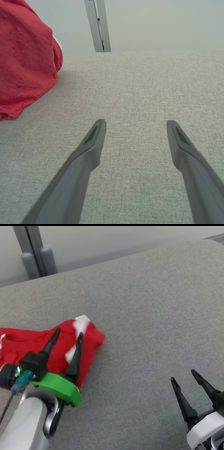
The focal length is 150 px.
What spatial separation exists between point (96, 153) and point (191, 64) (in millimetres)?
315

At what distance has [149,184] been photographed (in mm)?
150

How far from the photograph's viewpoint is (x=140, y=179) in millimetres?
155

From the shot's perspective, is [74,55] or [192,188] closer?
[192,188]

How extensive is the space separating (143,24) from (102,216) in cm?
68.0

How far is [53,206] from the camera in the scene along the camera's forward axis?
0.192ft

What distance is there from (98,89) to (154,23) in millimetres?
512

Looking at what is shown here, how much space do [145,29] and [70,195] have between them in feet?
2.31

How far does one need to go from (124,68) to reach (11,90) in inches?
7.86

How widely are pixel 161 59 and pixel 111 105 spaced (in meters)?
0.19

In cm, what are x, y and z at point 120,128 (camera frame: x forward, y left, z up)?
(20.2, -1.2, -2.2)

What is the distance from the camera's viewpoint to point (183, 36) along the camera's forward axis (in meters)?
0.62

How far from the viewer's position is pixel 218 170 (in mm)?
146

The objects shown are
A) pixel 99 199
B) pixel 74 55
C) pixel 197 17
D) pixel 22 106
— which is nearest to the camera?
pixel 99 199

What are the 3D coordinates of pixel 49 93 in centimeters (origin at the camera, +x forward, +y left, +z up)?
(28.2, 10.7, 3.3)

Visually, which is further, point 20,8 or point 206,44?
point 206,44

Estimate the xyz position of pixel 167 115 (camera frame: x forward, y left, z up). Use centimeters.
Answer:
(20.7, -7.8, -0.6)

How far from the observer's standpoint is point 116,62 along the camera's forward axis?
1.156 feet

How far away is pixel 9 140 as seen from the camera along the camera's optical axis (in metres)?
0.22

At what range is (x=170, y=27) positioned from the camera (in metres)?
0.61

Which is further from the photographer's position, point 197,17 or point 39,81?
point 197,17

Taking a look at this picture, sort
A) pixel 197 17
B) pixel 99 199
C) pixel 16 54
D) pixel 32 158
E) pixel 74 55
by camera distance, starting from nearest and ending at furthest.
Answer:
1. pixel 99 199
2. pixel 32 158
3. pixel 16 54
4. pixel 74 55
5. pixel 197 17

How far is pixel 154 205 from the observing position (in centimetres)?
13.7
